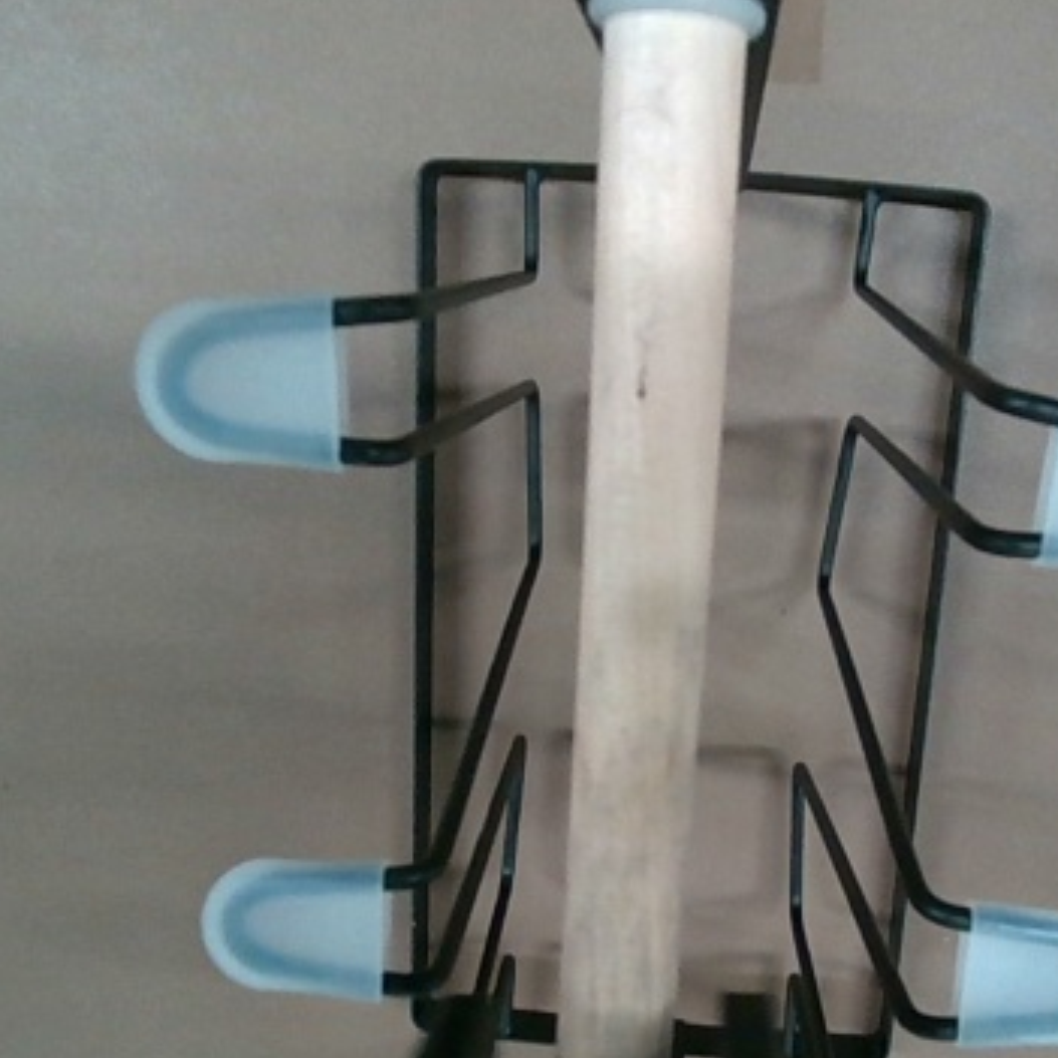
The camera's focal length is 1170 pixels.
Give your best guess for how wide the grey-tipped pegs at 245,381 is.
2.4 cm
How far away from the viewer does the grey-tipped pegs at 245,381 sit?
13.6 cm
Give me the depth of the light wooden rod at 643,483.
11.7 cm
